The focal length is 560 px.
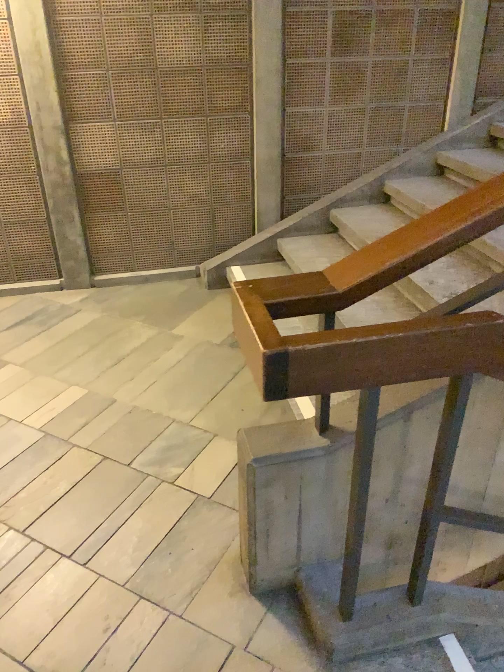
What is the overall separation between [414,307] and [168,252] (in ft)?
5.63

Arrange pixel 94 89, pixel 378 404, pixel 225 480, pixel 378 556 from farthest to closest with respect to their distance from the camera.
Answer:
pixel 94 89
pixel 225 480
pixel 378 556
pixel 378 404

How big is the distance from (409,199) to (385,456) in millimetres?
2100

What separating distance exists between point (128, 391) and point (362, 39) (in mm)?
2325

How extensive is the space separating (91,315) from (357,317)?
155cm

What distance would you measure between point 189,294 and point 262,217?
67 cm

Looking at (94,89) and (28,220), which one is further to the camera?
(28,220)

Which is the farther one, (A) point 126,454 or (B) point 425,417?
(A) point 126,454

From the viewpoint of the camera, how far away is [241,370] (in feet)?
8.43

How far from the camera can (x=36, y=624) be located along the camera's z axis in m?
1.53

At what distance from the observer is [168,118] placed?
3107 mm

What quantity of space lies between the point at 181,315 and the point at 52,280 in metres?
0.90

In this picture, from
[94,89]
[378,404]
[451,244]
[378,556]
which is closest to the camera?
[451,244]

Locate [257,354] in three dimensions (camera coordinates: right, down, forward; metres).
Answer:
(0.01, 0.05, 1.03)

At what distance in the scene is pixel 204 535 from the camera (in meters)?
1.77

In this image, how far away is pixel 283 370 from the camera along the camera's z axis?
1011mm

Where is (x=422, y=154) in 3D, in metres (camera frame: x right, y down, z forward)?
(1.06, -1.07, 3.43)

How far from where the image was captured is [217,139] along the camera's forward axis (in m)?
3.22

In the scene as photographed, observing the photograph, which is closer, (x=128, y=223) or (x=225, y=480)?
(x=225, y=480)

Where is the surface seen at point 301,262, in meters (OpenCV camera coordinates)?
(0.28, -0.37, 3.11)

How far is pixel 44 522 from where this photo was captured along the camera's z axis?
6.02 ft

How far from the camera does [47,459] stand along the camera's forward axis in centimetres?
211

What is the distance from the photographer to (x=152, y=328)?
299 cm
